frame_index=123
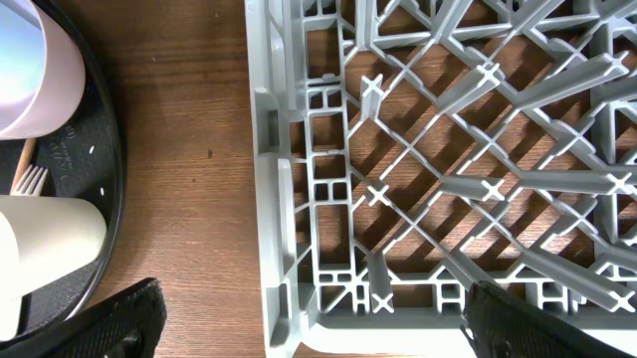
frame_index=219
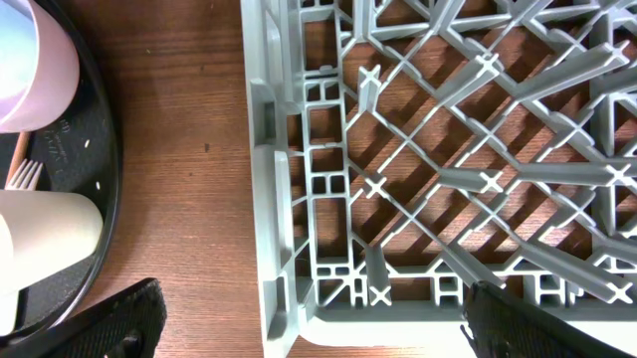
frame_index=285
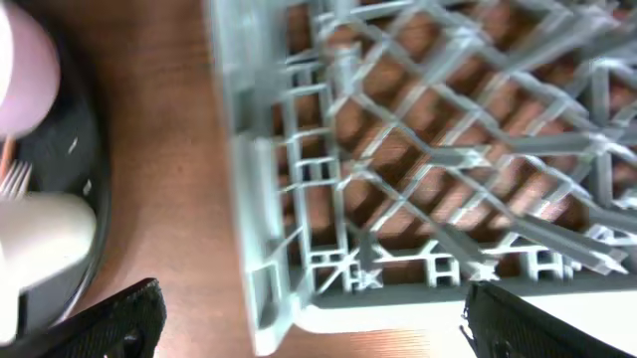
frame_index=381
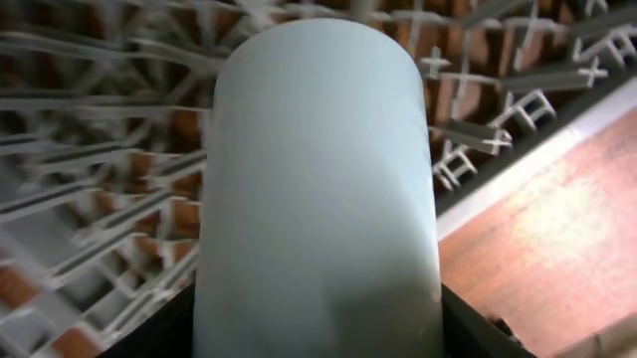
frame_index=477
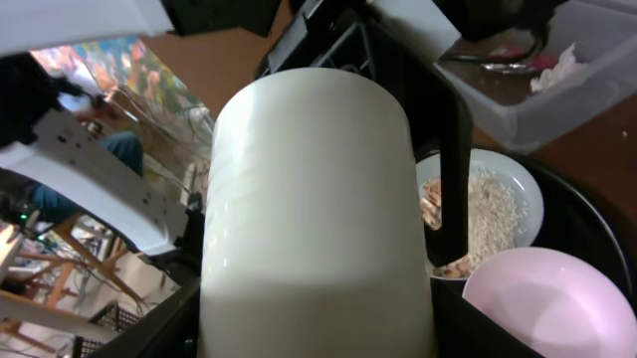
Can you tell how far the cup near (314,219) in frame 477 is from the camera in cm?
7 cm or so.
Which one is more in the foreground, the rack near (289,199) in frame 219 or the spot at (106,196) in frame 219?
The rack near (289,199) in frame 219 sits closer.
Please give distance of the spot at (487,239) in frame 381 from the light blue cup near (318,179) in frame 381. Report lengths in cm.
About 26 cm.
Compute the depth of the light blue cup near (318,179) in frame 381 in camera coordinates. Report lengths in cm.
Its depth is about 7 cm.
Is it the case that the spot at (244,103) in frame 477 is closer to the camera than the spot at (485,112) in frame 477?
yes
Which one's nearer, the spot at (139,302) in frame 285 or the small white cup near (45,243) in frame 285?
The spot at (139,302) in frame 285, it seems.
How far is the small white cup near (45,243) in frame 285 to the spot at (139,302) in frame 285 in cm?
The distance is about 20 cm.
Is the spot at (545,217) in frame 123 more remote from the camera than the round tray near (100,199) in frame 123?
no
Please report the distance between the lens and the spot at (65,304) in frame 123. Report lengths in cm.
29 cm, roughly.
